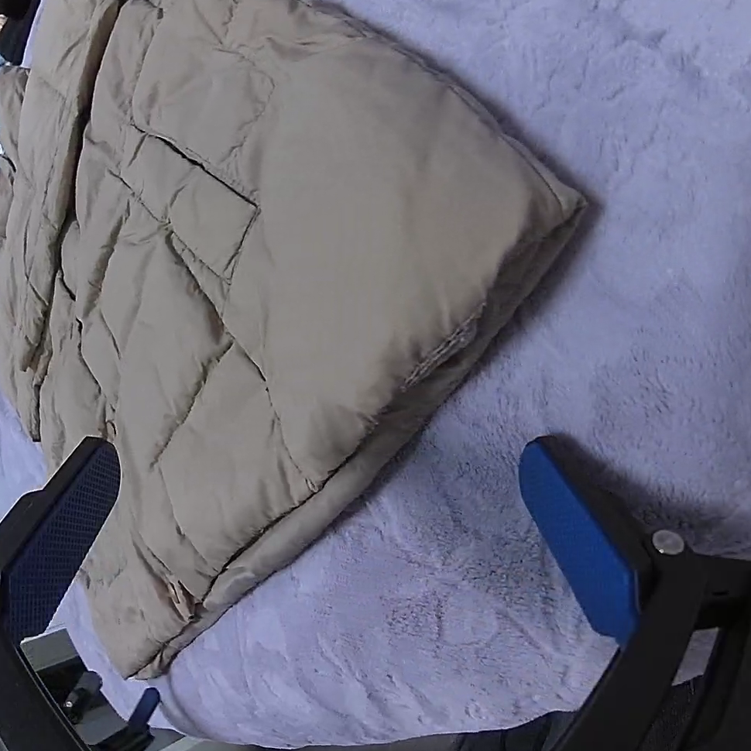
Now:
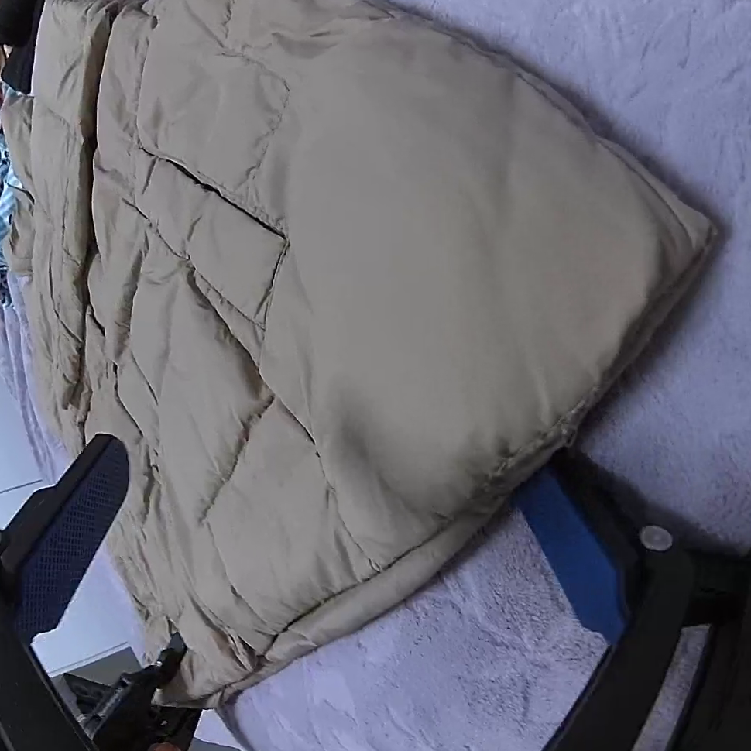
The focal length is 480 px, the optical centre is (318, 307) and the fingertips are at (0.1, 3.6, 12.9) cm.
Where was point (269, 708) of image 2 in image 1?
[202, 665]
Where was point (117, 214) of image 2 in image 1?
[101, 184]
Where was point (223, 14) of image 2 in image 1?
[225, 15]
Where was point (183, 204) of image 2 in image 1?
[168, 175]
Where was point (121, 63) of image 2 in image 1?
[124, 46]
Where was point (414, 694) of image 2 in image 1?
[342, 619]
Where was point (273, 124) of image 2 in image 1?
[258, 112]
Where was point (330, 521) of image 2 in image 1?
[274, 448]
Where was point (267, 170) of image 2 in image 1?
[248, 150]
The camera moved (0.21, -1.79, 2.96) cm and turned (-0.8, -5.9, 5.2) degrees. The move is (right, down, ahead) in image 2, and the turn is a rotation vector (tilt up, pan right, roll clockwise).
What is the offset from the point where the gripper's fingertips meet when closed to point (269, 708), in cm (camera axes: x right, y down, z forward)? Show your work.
In image 1: (202, 665)
Lens distortion: too large to triangulate
Estimated depth ~ 22.9 cm
Right of the camera ~ -3.2 cm
Down from the camera ~ 26.0 cm
From the fingertips = (right, down, depth) - fingertips = (-3.2, 26.0, 22.9) - (0.1, 3.6, 12.9) = (-3.3, 22.4, 10.0) cm
If I closed now, would that point be between the fingertips? no
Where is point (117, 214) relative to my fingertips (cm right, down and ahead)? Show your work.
In image 1: (101, 184)
Lens distortion: too large to triangulate
Estimated depth ~ 28.2 cm
Right of the camera ~ -12.8 cm
Down from the camera ~ -5.9 cm
From the fingertips = (right, down, depth) - fingertips = (-12.8, -5.9, 28.2) - (0.1, 3.6, 12.9) = (-12.9, -9.5, 15.3) cm
If I closed now, would that point be between the fingertips? no
